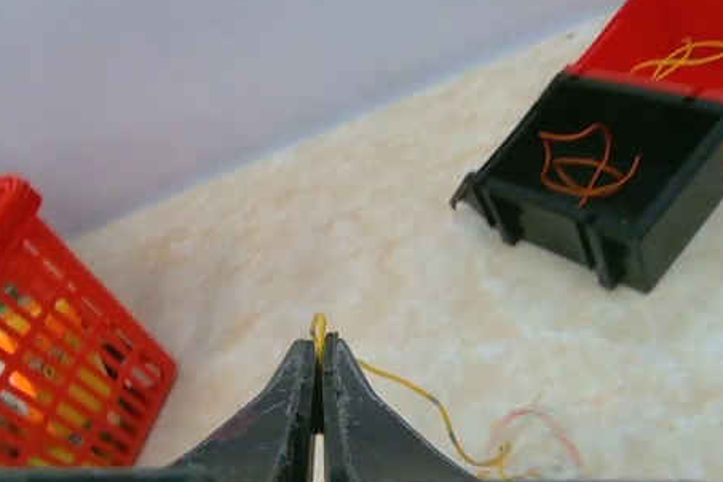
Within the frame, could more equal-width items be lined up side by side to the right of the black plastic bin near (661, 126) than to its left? no
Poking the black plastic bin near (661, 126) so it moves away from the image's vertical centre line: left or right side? left
